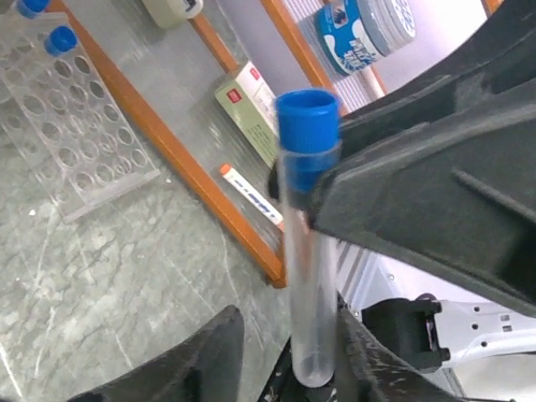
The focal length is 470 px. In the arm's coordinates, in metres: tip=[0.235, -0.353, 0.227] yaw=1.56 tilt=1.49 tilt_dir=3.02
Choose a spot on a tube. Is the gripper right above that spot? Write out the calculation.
Tube: pixel (308, 106)
Where the gripper would land: (287, 315)
Offset right in the image: about -0.057 m, ignoring height (the point only appears right of the landing spot because of the viewpoint)
Offset up in the image: about 0.008 m
Image right, in the arm's axes = (cos(yaw), sin(yaw)) = (cos(1.56), sin(1.56)) = (0.011, 1.000)
Image up, in the arm's axes = (-sin(yaw), cos(yaw)) = (-1.000, 0.011)
Move = offset right * image right + offset up * image up = -0.057 * (0.011, 1.000) + 0.008 * (-1.000, 0.011) = (-0.009, -0.057) m
Target = tip + move = (0.235, -0.353) + (-0.009, -0.057) = (0.226, -0.410) m
Length of the move = sqrt((-0.009)^2 + (-0.057)^2) = 0.058 m
Lined up (within 0.02 m)? 0.058 >= 0.02, so no
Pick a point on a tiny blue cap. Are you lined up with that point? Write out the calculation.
Tiny blue cap: pixel (61, 38)
Where the gripper would land: (287, 315)
Offset right in the image: about -0.062 m
Offset up in the image: about 0.183 m
Image right, in the arm's axes = (cos(yaw), sin(yaw)) = (cos(1.56), sin(1.56)) = (0.011, 1.000)
Image up, in the arm's axes = (-sin(yaw), cos(yaw)) = (-1.000, 0.011)
Move = offset right * image right + offset up * image up = -0.062 * (0.011, 1.000) + 0.183 * (-1.000, 0.011) = (-0.184, -0.060) m
Target = tip + move = (0.235, -0.353) + (-0.184, -0.060) = (0.051, -0.413) m
Length of the move = sqrt((-0.184)^2 + (-0.060)^2) = 0.194 m
Lined up (within 0.02 m)? 0.194 >= 0.02, so no
